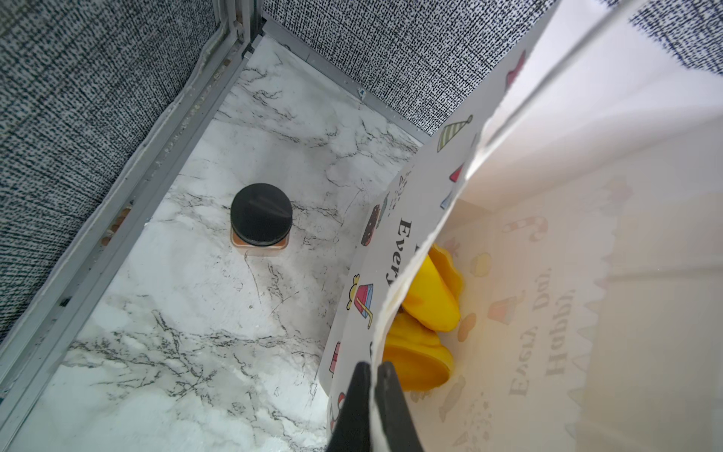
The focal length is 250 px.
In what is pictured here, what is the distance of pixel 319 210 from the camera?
308 mm

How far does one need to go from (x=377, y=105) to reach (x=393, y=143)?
0.064 m

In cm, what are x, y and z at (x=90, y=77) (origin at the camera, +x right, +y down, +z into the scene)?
(-23.3, -11.9, 21.3)

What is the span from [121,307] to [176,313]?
4.2 centimetres

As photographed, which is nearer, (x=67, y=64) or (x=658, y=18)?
(x=67, y=64)

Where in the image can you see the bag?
(586,274)

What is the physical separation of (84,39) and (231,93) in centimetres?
11.5

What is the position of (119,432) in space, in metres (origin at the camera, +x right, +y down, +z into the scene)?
(-0.206, 0.159, 0.210)

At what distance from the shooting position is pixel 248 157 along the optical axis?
0.285 metres

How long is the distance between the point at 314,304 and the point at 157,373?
0.485ft

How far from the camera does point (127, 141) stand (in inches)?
11.00

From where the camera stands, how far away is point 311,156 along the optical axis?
31.5cm

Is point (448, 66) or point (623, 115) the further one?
point (448, 66)

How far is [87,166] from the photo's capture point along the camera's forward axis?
24.5 cm

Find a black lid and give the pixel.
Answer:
(261, 215)

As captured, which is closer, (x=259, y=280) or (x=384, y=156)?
(x=259, y=280)

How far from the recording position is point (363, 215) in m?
0.331

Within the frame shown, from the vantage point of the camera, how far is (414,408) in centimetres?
22.1

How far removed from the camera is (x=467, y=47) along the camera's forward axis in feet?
1.010
